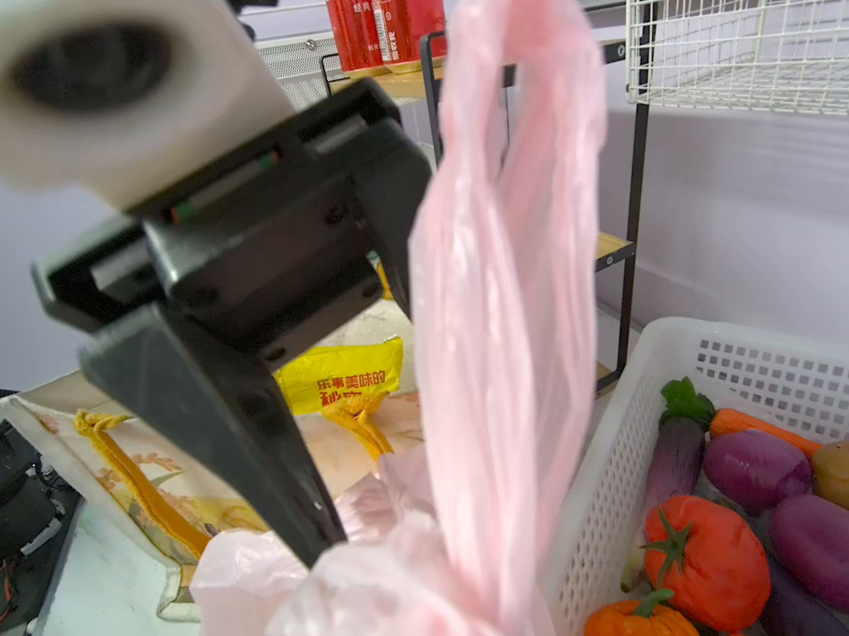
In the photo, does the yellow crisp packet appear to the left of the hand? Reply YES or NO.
YES
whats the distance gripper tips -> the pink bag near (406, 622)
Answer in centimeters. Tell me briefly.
Close to 3.0 cm.
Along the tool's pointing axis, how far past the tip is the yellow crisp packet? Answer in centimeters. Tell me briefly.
21.1 cm more.
